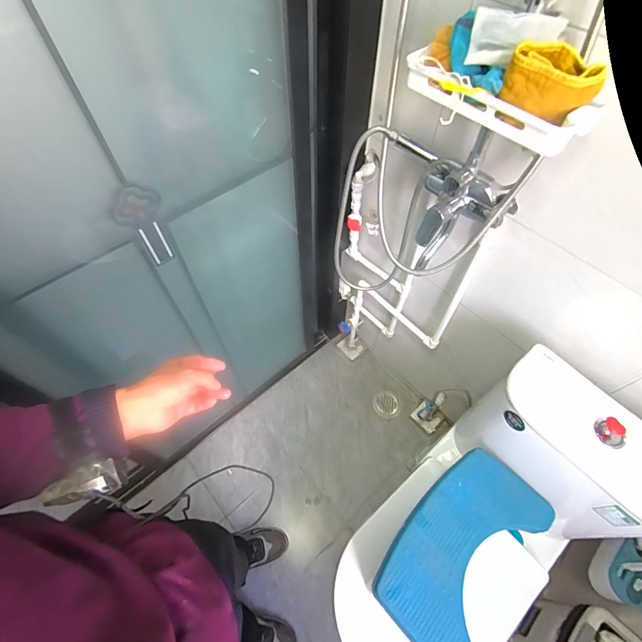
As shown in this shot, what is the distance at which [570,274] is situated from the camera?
0.719 meters

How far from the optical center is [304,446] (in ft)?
4.569

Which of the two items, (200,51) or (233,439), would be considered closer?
(200,51)

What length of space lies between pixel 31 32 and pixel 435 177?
5.293ft

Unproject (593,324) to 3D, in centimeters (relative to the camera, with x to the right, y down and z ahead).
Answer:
(56.3, 0.8, 73.5)

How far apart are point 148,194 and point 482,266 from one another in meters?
0.728

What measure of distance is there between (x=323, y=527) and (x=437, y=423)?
0.587 m

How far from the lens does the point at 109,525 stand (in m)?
0.440

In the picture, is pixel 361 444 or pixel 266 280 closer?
pixel 266 280

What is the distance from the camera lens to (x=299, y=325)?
143.9 cm

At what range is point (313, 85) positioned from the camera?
2.453 ft

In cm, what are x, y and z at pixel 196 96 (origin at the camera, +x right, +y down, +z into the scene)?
(-39.3, -70.8, 112.3)

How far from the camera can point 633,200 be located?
0.595 m

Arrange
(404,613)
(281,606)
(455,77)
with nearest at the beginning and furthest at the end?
(455,77)
(404,613)
(281,606)

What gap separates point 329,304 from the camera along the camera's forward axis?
4.735ft

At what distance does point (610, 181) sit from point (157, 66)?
120.9 cm

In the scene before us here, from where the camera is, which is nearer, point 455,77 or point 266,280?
point 455,77

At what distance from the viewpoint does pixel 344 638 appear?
2.645 ft

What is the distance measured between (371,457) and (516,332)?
770 mm

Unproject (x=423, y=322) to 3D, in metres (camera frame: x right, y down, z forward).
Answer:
(0.342, 0.005, 1.186)

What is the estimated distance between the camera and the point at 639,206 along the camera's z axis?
23.32 inches

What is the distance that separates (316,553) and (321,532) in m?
0.064

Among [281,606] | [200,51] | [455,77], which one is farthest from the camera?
[281,606]
